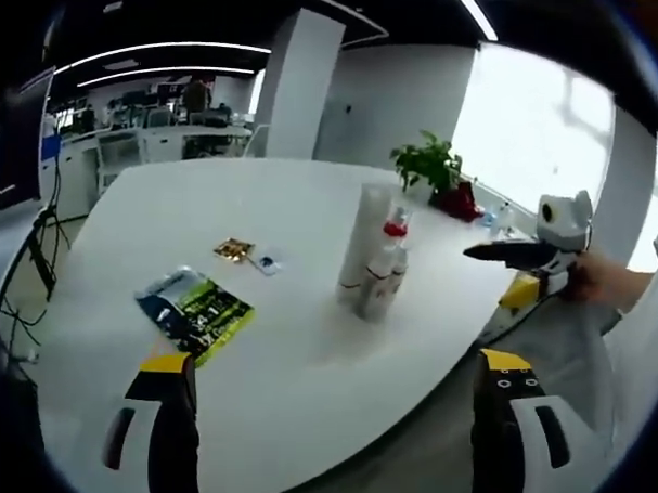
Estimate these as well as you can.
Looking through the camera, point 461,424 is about 19 centimeters away.
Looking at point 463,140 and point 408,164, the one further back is point 463,140.
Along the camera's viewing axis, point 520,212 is 160 centimeters out.
